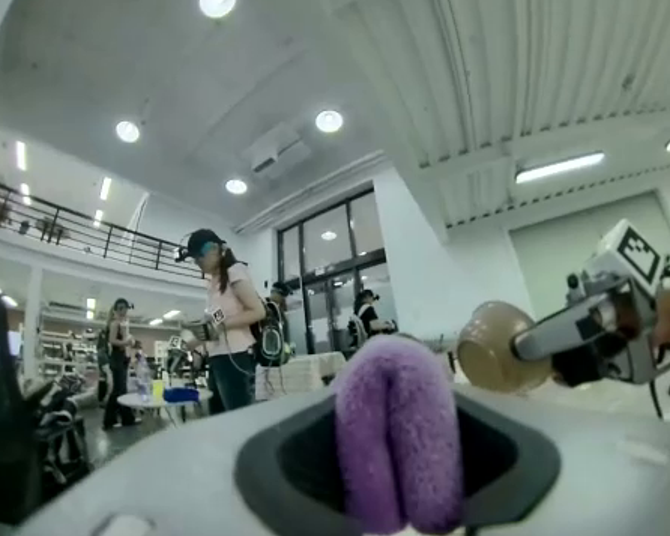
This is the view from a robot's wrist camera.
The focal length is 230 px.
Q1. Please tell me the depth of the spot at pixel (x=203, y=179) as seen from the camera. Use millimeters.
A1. Approx. 6096 mm.

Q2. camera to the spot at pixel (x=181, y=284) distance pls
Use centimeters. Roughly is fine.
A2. Approx. 527 cm.

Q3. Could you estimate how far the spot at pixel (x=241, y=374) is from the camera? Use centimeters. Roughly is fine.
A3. Approx. 117 cm.

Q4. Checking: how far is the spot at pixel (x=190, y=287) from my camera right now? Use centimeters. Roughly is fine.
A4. Approx. 546 cm.

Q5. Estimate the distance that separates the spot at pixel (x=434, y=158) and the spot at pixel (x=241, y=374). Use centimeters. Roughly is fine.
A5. Approx. 264 cm.

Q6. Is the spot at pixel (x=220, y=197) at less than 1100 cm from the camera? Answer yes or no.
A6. Yes.

